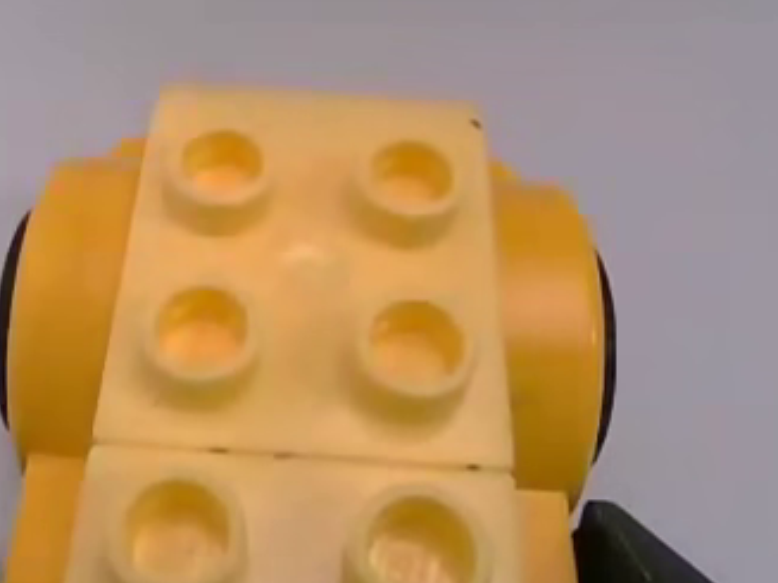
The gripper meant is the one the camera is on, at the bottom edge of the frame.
(1) how far left or right do the fingers have to go to be in line with the partly built yellow plastic-block taxi
(Unit: cm)
Solution: Taken left-right from the claw, the partly built yellow plastic-block taxi is located 0.4 centimetres right.
(2) For the gripper to line up with the partly built yellow plastic-block taxi, what vertical move in the gripper's frame is needed? (Unit: cm)
Solution: In the wrist view, the vertical jog that puts the tool tip in line with the partly built yellow plastic-block taxi is 2.9 centimetres up.
